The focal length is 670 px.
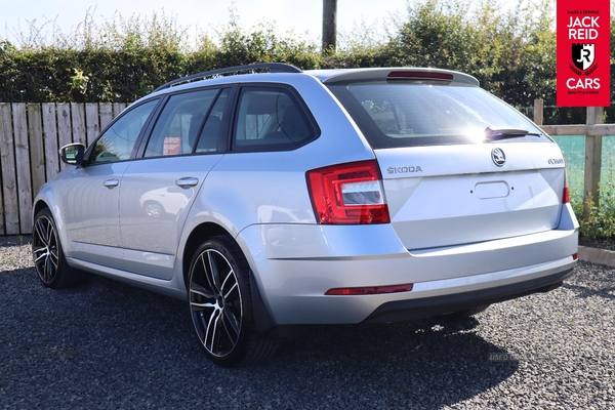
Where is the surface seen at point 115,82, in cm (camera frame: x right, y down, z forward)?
(-285, -182, 995)

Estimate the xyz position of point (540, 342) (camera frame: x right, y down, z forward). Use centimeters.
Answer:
(149, 88, 427)

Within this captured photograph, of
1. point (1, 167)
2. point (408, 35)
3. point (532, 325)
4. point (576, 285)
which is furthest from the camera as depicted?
point (408, 35)

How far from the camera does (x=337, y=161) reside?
3.24 m

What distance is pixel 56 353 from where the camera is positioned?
425 centimetres

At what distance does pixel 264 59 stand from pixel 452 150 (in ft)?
26.6

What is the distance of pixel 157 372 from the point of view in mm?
3887

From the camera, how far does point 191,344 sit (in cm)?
439

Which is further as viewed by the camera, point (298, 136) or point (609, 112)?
point (609, 112)

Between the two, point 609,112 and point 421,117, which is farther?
point 609,112

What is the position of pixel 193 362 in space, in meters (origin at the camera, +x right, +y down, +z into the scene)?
(-0.69, 0.95, 4.06)

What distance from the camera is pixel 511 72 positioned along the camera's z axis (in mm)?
16203

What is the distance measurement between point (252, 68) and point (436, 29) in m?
10.6

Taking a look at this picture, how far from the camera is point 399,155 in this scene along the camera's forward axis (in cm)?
327

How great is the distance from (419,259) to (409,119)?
0.80 m

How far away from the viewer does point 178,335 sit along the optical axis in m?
4.59

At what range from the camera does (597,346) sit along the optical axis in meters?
4.19

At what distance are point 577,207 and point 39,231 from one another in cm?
572

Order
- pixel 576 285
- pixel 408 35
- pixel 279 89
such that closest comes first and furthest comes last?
1. pixel 279 89
2. pixel 576 285
3. pixel 408 35

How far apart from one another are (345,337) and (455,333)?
73cm

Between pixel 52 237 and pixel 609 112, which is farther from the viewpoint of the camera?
pixel 609 112

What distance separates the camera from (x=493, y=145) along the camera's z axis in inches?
140

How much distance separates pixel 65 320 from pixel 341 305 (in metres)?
2.69
